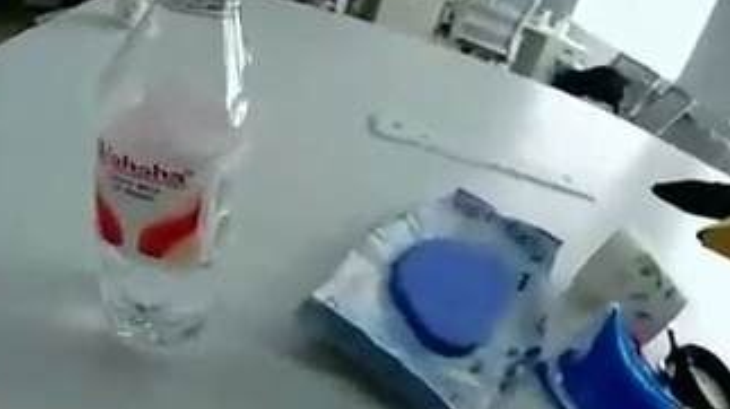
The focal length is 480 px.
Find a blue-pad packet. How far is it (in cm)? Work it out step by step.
Location: (432, 306)
Opposite edges: (372, 231), (527, 370)
Span in pixels = sqrt((527 - 372)^2 + (370 - 231)^2) = 208 px
True span ≈ 13.1 cm
Distance from the camera = focal length * true span / span in pixels = 480 * 13.1 / 208 = 30.2 cm
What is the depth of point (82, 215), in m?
0.25
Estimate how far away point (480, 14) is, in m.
3.05
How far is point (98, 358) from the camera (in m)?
0.18
